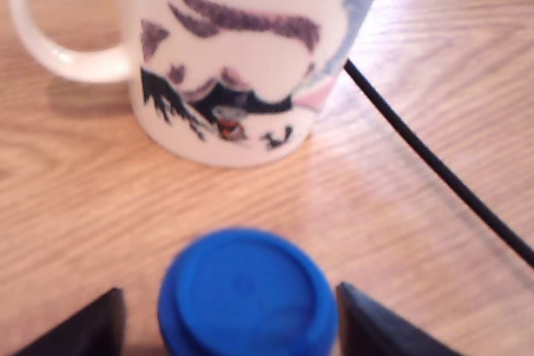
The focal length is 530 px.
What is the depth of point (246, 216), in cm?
17.3
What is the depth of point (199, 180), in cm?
18.1
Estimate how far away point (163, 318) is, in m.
0.106
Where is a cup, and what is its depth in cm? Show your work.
Pixel: (248, 320)
Opposite edges: (170, 353), (323, 277)
Apparent size = √((323 − 170)² + (353 − 277)²) = 171 px
Actual size ≈ 3.5 cm
Depth = focal length × actual size ÷ apparent size = 530 × 3.5 ÷ 171 = 10.8 cm
